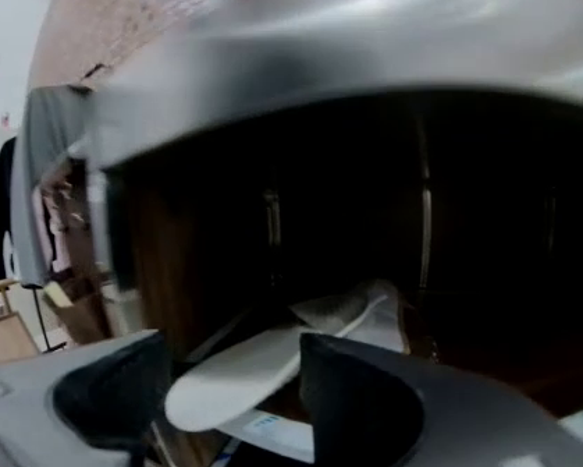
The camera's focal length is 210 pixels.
(1) Find the depth of the surface at (112,243). Answer in cm. Leave out the unit.
Solution: 12.9
(2) How far away does the surface at (347,71) sit from the point where this was shot? Answer in cm. Leave out the unit.
Solution: 7.2
(3) Do you think the surface at (89,121) or the surface at (401,297) is closer to the camera?
Solution: surface at (89,121)
(4) Looking at this photo, would you say the surface at (109,268) is nearer to the camera than the surface at (156,140)? True or false?
Solution: False.
